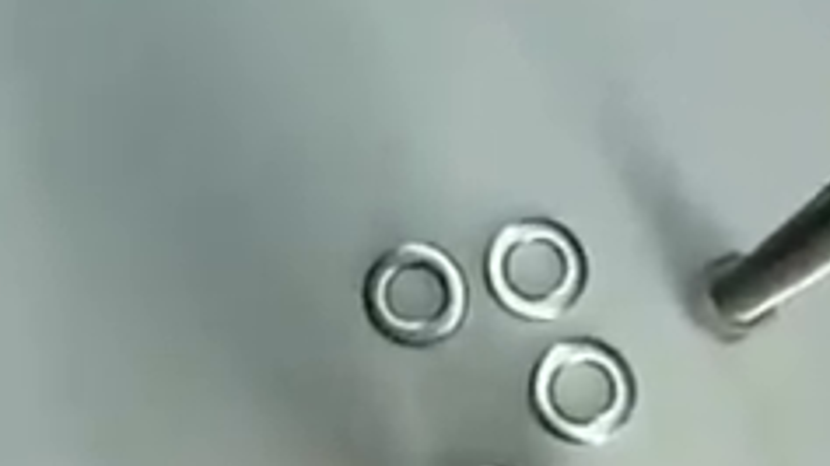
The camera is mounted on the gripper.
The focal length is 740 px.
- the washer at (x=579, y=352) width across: 0.019 metres
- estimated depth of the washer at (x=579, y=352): 0.132 metres
